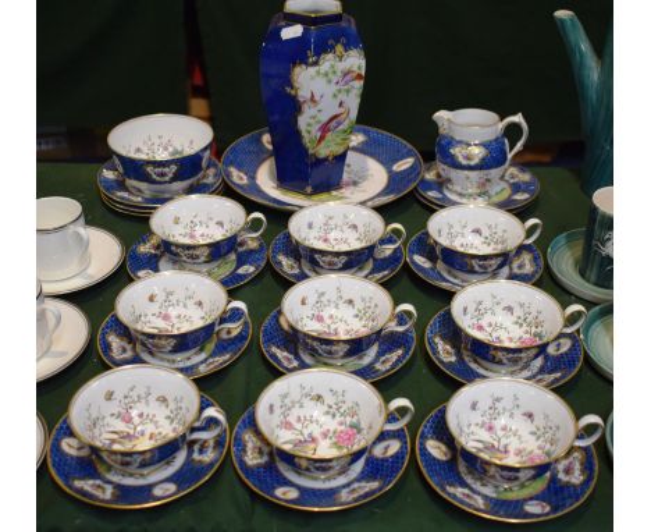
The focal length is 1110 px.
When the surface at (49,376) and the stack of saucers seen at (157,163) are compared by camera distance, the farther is the stack of saucers seen at (157,163).
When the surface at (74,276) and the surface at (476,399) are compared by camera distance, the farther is the surface at (74,276).
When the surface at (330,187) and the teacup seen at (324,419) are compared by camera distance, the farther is the surface at (330,187).
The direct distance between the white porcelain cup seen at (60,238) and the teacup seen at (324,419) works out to 315 millimeters.
